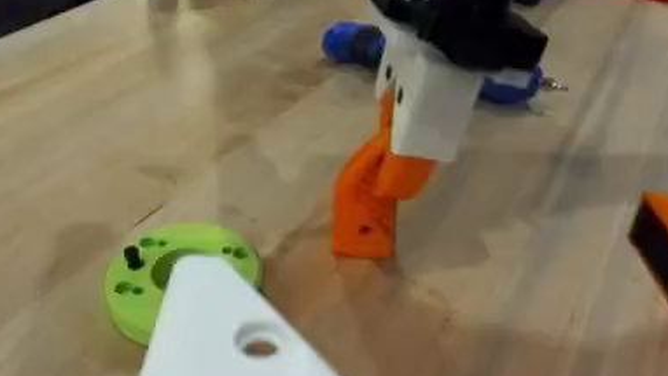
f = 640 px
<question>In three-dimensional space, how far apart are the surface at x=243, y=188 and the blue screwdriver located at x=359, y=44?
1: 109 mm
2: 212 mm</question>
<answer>2</answer>
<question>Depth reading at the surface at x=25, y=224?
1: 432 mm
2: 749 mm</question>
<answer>1</answer>
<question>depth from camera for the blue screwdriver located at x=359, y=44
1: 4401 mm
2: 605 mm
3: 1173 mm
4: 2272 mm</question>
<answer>2</answer>
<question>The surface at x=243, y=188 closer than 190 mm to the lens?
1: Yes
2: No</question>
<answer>2</answer>
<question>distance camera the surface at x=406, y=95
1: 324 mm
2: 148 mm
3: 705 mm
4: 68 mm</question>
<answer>1</answer>
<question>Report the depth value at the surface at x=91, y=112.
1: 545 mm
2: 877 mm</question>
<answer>1</answer>
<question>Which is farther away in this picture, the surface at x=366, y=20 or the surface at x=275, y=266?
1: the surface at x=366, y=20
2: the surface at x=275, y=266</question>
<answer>1</answer>
